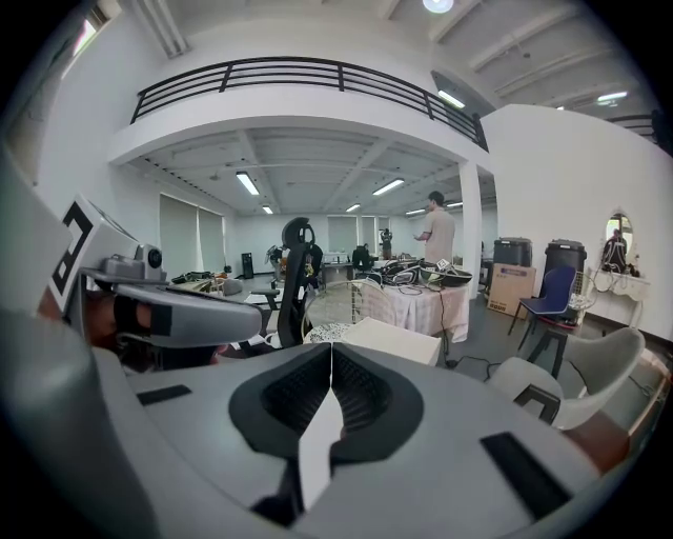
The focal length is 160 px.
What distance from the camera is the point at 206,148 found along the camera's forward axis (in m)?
1.717

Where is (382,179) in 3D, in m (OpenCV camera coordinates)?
(1.189, -2.174, 3.509)

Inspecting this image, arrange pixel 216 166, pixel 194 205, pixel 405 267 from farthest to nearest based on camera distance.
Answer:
pixel 194 205, pixel 216 166, pixel 405 267

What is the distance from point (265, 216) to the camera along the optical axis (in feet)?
16.013

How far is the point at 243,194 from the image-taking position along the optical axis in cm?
403.7

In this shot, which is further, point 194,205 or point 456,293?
point 194,205

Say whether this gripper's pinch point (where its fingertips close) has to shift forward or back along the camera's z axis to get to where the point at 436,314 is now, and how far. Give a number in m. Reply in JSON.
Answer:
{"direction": "forward", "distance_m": 0.827}

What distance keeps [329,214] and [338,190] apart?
0.967 meters

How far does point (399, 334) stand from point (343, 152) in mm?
2995

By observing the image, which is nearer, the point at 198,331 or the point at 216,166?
the point at 198,331

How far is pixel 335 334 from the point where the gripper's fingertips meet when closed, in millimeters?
844

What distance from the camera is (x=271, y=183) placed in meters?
3.620

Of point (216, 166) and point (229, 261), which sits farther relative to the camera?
point (229, 261)

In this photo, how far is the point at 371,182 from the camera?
146.64 inches

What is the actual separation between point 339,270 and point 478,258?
10.219 feet

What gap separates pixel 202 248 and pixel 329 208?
416.3 centimetres

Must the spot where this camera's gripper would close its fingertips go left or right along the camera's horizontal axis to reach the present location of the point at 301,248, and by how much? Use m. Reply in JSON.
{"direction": "left", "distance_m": 0.155}

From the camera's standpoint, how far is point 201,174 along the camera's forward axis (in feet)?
7.995

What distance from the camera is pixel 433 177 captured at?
3099mm

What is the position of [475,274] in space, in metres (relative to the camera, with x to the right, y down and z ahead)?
(2.400, 0.102, 2.157)

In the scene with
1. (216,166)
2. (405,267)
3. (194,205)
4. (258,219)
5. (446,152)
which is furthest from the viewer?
(258,219)

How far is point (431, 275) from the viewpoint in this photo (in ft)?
3.422

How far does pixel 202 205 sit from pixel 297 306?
4.684 m

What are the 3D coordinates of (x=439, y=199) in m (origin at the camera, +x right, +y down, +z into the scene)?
(1.287, -0.840, 1.646)

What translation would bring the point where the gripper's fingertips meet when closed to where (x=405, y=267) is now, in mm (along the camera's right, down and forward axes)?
(583, -55, 1104)

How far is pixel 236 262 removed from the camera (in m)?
5.085

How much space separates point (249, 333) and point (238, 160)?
11.105ft
